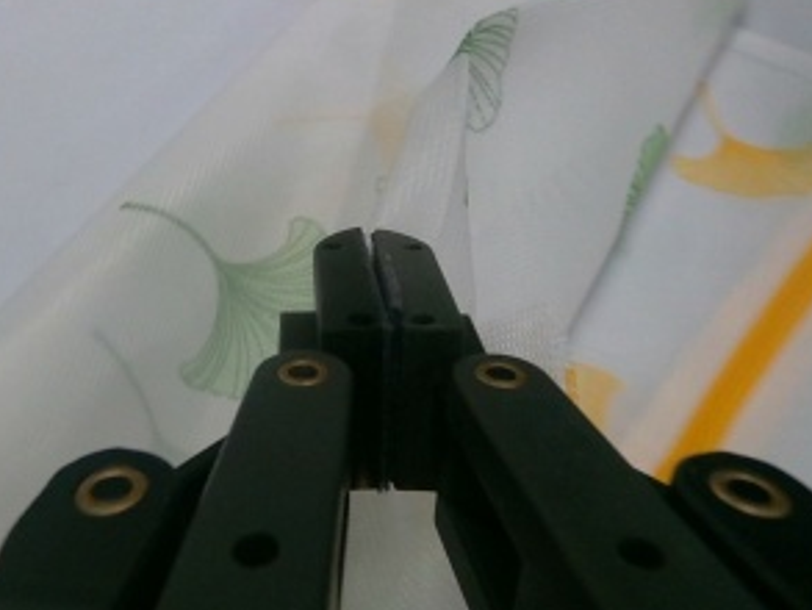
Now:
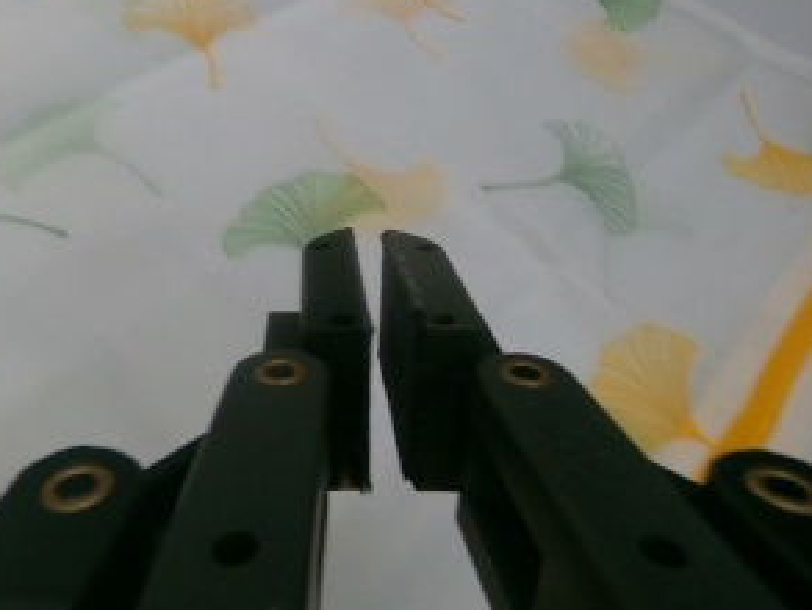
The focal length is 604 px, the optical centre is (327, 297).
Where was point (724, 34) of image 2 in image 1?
[685, 19]
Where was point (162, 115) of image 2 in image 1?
[55, 139]
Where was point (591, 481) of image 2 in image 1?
on the gripper
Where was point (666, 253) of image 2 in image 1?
[599, 270]
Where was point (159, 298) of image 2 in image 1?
[26, 342]
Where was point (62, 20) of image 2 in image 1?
out of view
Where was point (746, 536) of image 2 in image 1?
on the gripper
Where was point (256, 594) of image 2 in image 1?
on the gripper
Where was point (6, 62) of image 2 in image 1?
out of view
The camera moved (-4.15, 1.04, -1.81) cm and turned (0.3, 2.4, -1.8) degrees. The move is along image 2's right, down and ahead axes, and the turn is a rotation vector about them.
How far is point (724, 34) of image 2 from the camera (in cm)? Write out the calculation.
Same point in image 1: (685, 19)
Lens distortion: small
Without the rotation = (685, 19) rotated by (-0.3, -2.4, 1.8) degrees = (659, 40)
Disparity in x = 659 - 724 = -65 px
Pixels from centre = 659 - 327 = 332 px
Depth = (focal length * move right - pixels from centre * move ahead) / disparity = (604 * (-4.15) - 332 * (-1.81)) / (-65) = (-2506.6 - (-600.92)) / (-65) = -1905.68 / (-65) = 29.3 cm
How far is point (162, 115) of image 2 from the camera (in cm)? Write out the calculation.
Same point in image 1: (55, 139)
Lens distortion: small
Without the rotation = (55, 139) rotated by (-0.3, -2.4, 1.8) degrees = (30, 130)
Disparity in x = 30 - 162 = -132 px
Pixels from centre = 30 - 327 = -297 px
Depth = (focal length * move right - pixels from centre * move ahead) / disparity = (604 * (-4.15) - (-297) * (-1.81)) / (-132) = (-2506.6 - 537.57) / (-132) = -3044.17 / (-132) = 23.1 cm
